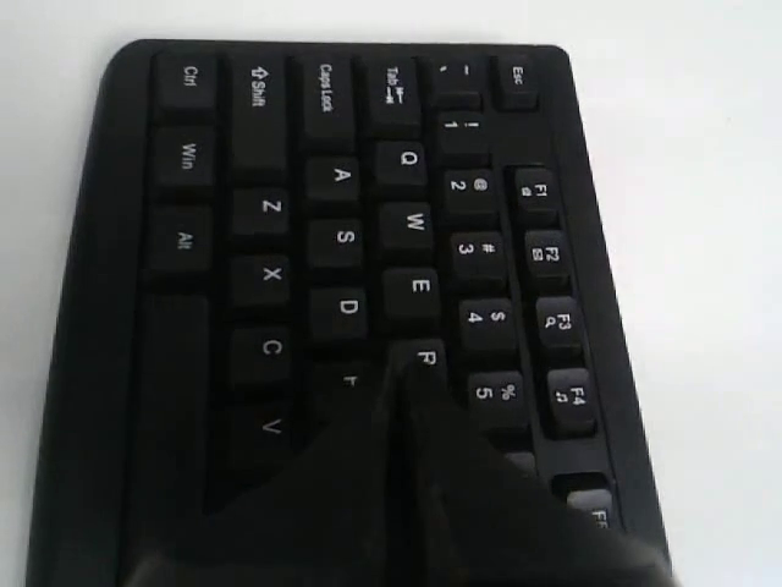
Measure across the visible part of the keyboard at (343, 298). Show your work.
Real size ≈ 14.0 cm
Opposite edges: (60, 317), (611, 282)
Size in the image = sqrt((611 - 60)^2 + (317 - 282)^2) = 552 px
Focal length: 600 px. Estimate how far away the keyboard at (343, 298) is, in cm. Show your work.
Distance from the camera = focal length * real size / size in the image = 600 * 14.0 / 552 = 15.2 cm
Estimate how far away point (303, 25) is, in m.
0.198
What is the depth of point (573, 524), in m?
0.062
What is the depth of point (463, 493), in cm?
6.9
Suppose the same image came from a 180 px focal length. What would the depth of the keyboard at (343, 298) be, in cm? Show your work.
Distance from the camera = focal length * real size / size in the image = 180 * 14.0 / 552 = 4.6 cm
